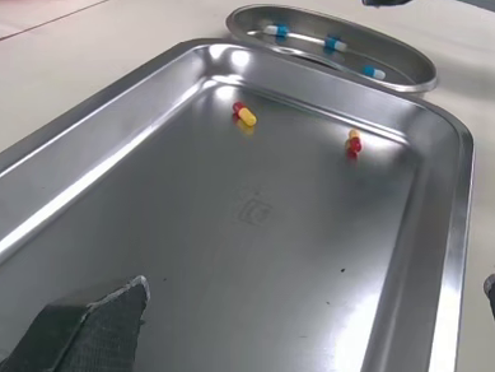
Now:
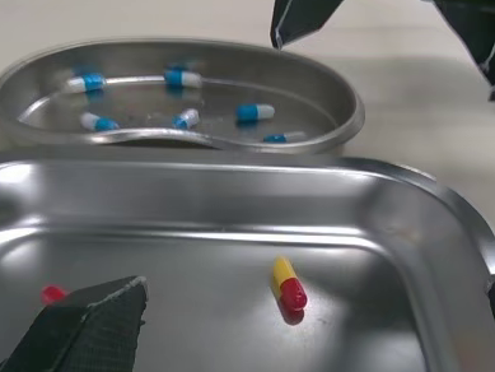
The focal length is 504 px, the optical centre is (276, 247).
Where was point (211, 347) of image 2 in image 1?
[306, 148]
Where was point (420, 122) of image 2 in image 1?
[475, 106]
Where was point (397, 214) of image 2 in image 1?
[428, 130]
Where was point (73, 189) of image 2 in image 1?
[261, 68]
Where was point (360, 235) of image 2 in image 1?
[404, 136]
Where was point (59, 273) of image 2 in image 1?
[243, 102]
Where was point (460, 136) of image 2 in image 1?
out of view
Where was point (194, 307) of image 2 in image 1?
[303, 133]
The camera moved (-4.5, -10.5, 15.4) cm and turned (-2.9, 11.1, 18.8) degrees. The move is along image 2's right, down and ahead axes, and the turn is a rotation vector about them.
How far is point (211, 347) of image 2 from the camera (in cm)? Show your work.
In image 1: (306, 148)
Lens distortion: small
With the camera's turn undone = (306, 148) rotated by (2.9, -11.1, -18.8) degrees = (171, 132)
Shift in y = 132 − 347 = -215 px
Pixels from centre = 132 − 247 = -115 px
Depth = (focal length × move down − pixels from centre × move ahead) / shift = (504 × (-10.5) − (-115) × 15.4) / (-215) = (-5292 − (-1771)) / (-215) = -3521 / (-215) = 16.4 cm
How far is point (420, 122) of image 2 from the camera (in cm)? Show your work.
In image 1: (475, 106)
Lens distortion: small
With the camera's turn undone = (475, 106) rotated by (2.9, -11.1, -18.8) degrees = (316, 46)
Shift in x = 316 − 420 = -104 px
Pixels from centre = 316 − 276 = 40 px
Depth = (focal length × move right − pixels from centre × move ahead) / shift = (504 × (-4.5) − 40 × 15.4) / (-104) = (-2268 − 616) / (-104) = -2884 / (-104) = 27.7 cm
